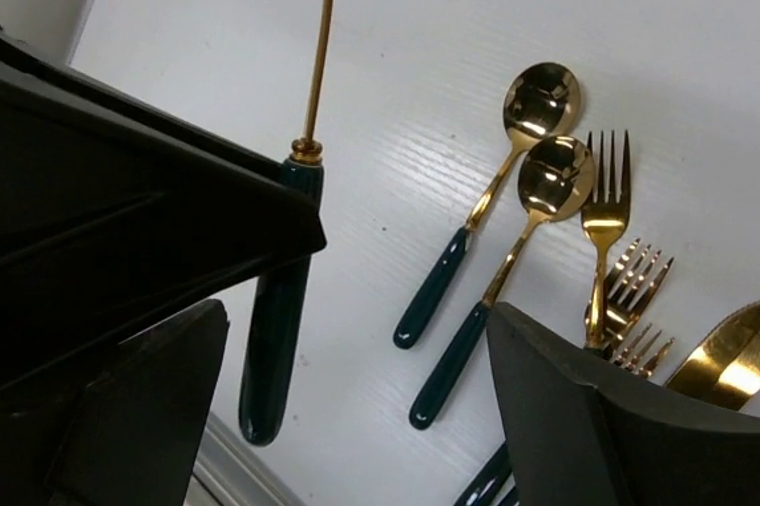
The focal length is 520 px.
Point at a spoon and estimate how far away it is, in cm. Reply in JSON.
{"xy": [558, 169], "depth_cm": 26.9}
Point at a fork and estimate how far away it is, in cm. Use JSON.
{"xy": [606, 211], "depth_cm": 27.1}
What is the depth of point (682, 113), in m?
0.260
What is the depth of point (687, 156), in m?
0.258
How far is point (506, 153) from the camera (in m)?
0.302
